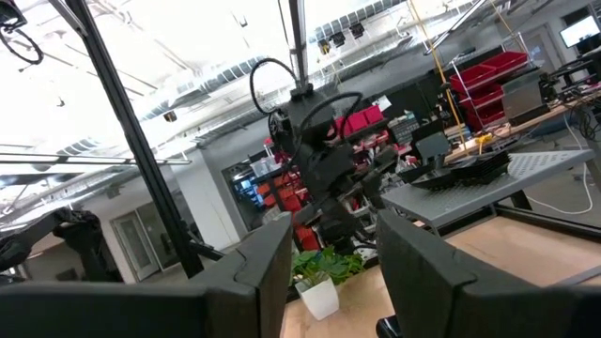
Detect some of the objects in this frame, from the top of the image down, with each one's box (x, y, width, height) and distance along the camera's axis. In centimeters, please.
red storage bin: [481, 52, 48, 22], 344.3 cm
red storage bin: [450, 65, 46, 29], 350.8 cm
red storage bin: [460, 84, 43, 27], 345.5 cm
red storage bin: [466, 105, 39, 26], 342.6 cm
red storage bin: [361, 106, 23, 19], 223.0 cm
gray metal platform: [382, 150, 212, 77], 43.7 cm
black plastic tray: [411, 169, 46, 22], 51.0 cm

